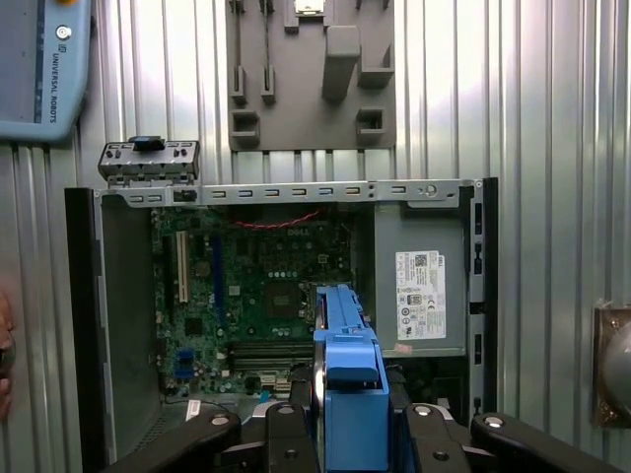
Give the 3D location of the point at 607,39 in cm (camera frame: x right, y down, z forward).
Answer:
(36.5, -25.1, 48.2)

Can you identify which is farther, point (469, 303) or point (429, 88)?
point (429, 88)

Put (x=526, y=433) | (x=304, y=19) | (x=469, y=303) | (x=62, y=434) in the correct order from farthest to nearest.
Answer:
(x=62, y=434) > (x=304, y=19) > (x=469, y=303) > (x=526, y=433)

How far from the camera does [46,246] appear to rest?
0.49 metres

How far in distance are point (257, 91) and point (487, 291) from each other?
0.34m

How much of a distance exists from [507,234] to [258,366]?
35.3 cm

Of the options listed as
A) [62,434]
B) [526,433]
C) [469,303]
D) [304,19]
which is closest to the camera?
[526,433]

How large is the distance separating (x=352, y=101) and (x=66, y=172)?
1.212ft

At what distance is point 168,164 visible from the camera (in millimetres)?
355

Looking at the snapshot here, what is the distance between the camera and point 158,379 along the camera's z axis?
1.585ft

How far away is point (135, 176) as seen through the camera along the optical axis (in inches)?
14.25

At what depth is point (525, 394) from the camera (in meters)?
0.50

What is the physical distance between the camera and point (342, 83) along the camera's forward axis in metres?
0.42

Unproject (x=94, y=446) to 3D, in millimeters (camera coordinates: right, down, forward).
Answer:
(-189, 176, 329)

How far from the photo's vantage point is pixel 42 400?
504 millimetres

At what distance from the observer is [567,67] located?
48.3cm

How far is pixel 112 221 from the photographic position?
1.150 feet

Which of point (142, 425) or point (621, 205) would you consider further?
point (621, 205)

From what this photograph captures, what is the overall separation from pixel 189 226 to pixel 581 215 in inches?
19.35

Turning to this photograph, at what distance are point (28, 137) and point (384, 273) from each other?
1.438ft

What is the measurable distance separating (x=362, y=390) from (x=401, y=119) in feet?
1.38

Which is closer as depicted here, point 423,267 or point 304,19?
point 423,267

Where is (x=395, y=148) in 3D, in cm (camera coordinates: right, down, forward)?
(10.1, -11.6, 48.7)
